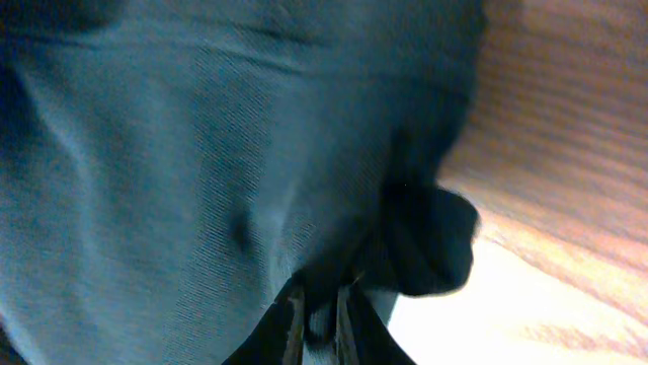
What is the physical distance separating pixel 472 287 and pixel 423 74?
0.080 metres

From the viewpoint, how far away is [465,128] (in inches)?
4.22

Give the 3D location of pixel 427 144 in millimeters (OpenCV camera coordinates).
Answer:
(36, -12, 110)

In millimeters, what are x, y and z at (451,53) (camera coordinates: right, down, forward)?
(39, -39, 99)

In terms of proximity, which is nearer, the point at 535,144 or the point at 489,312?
the point at 535,144

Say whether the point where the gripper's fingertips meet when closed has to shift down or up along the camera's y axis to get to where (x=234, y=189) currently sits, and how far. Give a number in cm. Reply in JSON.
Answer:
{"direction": "up", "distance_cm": 3.2}

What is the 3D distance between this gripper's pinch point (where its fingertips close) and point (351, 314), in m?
0.027

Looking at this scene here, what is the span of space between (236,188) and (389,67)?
0.064 m

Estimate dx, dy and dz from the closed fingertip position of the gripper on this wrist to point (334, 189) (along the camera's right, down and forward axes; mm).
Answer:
(4, -32, 5)

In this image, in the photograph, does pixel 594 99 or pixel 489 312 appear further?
pixel 489 312

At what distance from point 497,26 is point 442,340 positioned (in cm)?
11.7

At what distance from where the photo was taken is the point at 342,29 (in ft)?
0.319

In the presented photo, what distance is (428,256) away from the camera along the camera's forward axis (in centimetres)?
11.9

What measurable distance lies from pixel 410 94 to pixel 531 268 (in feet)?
0.243

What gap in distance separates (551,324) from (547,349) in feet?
0.036

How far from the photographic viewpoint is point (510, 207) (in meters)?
0.110

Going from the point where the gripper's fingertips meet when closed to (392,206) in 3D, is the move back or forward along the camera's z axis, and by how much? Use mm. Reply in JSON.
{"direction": "forward", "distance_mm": 18}

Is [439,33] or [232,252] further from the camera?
[232,252]

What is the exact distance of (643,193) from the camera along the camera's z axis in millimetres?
97

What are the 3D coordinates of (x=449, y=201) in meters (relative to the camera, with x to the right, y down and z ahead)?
(0.045, 0.007, 0.115)

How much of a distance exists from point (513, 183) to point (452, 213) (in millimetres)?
22

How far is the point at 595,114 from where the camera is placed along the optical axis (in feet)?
0.311

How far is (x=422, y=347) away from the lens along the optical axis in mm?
138

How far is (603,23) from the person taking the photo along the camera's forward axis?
0.088 meters

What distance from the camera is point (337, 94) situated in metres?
0.101
